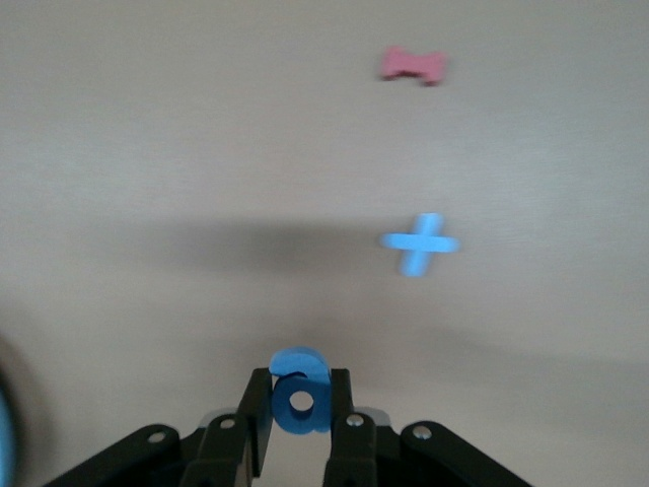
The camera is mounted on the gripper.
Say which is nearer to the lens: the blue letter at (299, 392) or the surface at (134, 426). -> blue letter at (299, 392)
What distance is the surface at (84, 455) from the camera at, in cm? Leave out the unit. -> 28.3
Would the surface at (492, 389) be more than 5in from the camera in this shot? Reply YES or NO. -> YES
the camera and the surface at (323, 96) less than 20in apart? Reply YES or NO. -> YES
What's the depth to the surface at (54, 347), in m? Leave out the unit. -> 0.281
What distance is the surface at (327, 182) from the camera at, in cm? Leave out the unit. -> 23.5
